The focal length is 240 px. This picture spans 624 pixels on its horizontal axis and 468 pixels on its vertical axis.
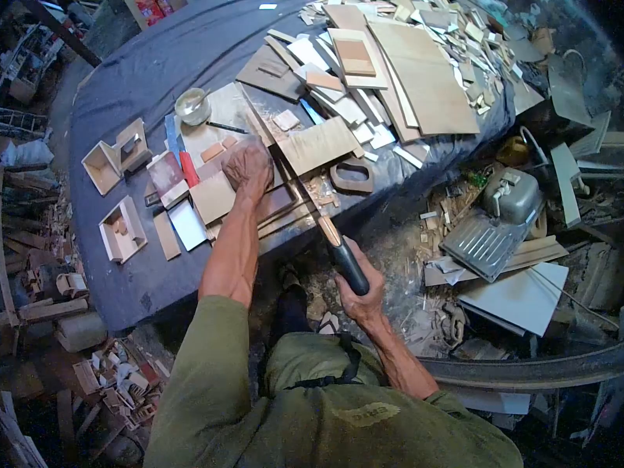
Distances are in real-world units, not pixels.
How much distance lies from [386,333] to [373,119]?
1.566ft

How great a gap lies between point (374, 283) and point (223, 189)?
0.344 meters

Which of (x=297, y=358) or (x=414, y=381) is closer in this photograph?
(x=414, y=381)

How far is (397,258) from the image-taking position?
4.300ft

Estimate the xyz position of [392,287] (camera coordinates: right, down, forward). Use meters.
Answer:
(0.465, 0.306, 1.303)

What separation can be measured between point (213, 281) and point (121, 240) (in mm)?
454

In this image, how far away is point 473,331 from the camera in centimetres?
115.8

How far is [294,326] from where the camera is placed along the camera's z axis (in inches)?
40.13

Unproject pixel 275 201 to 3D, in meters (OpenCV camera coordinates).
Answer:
(-0.076, -0.067, 0.489)

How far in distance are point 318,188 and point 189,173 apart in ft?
0.985

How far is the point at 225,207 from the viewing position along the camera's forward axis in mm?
464

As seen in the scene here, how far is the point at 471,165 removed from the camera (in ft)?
4.431

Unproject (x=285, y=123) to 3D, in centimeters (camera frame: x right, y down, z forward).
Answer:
(-6.3, -27.5, 54.9)

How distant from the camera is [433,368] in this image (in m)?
1.072

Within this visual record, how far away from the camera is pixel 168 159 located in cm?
48.0

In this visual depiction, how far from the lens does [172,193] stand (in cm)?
46.1

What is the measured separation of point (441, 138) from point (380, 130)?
0.190m

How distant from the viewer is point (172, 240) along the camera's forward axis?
498 millimetres

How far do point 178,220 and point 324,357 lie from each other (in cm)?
45.6
